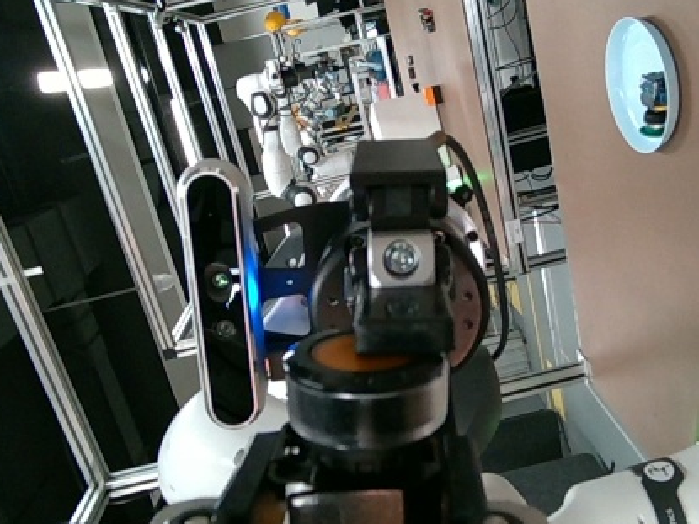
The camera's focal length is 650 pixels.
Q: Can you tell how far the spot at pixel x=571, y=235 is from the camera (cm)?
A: 137.0 centimeters
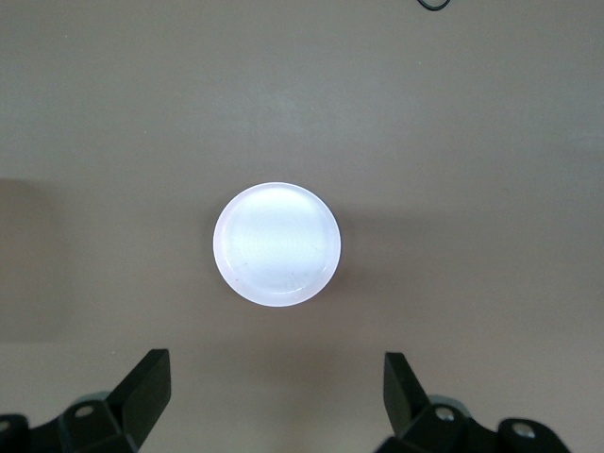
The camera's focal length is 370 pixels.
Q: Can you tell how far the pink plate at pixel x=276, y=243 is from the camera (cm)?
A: 54.1 centimeters
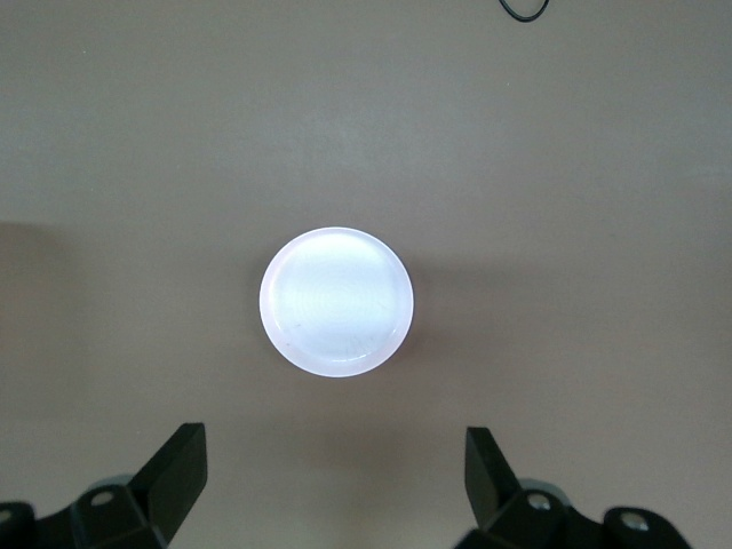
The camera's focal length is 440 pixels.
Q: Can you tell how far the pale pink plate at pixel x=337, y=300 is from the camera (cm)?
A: 54.2 centimeters
